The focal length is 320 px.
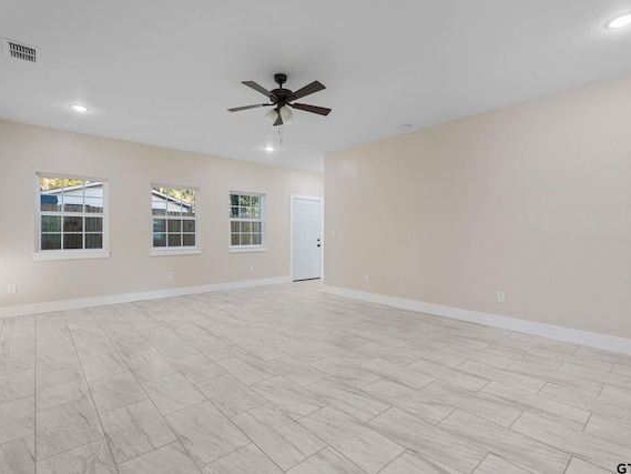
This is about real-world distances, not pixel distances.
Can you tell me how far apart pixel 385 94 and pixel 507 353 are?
116 inches

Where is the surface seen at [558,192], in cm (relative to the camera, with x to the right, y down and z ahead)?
(265, -48, 348)

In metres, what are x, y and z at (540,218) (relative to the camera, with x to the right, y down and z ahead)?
(2.54, -0.21, 3.60)

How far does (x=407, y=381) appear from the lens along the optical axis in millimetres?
2496

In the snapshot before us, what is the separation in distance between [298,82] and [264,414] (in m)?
3.01

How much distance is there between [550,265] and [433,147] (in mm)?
2141

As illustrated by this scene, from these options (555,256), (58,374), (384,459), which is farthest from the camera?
(555,256)

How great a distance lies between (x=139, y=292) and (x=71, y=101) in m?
3.07

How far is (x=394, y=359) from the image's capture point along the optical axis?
2.93m

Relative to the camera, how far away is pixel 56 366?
9.23 ft

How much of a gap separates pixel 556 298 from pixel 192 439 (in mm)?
3754

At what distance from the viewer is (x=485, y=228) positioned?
13.4 feet

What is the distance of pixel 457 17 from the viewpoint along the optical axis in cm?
231

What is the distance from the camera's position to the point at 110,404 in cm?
218

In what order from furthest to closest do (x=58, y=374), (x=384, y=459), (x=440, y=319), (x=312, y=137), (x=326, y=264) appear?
(x=326, y=264), (x=312, y=137), (x=440, y=319), (x=58, y=374), (x=384, y=459)

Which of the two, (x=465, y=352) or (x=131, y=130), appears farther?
(x=131, y=130)

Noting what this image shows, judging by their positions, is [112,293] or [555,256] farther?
[112,293]

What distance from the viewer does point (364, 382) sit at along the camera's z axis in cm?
248

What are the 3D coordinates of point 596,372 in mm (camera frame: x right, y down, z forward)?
(2335, 1126, 2657)

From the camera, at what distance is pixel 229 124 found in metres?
4.56

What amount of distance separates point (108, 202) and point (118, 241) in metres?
0.65

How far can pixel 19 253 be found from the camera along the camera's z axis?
4.53 m

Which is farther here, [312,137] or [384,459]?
[312,137]
